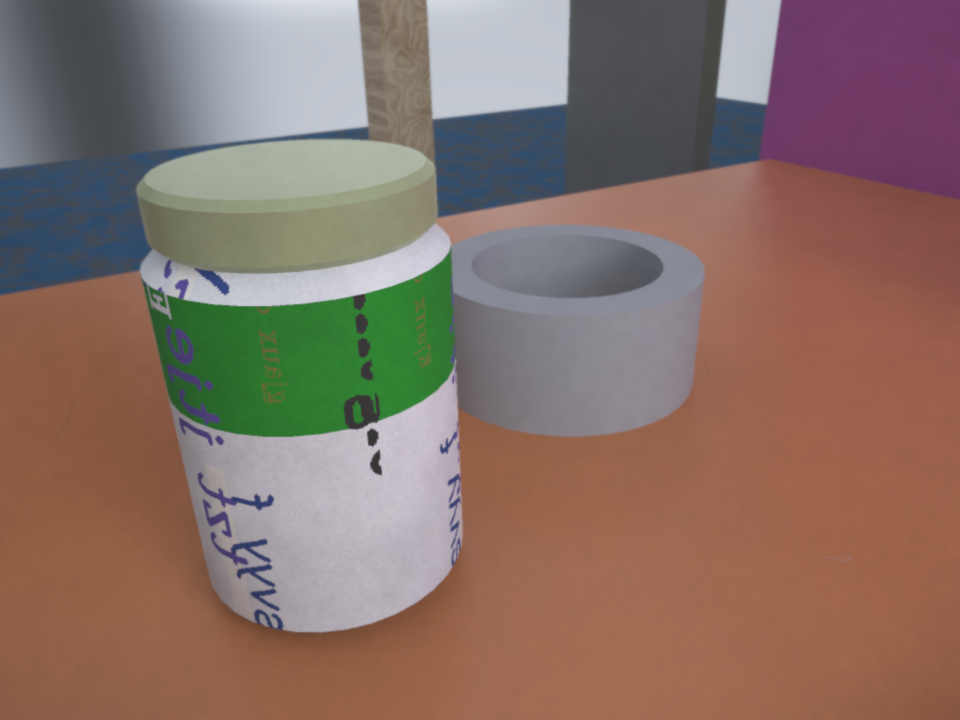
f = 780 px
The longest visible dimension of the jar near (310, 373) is 4.8 inches.
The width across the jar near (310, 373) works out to 2.7 inches.
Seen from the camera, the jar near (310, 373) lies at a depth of 6.4 inches.
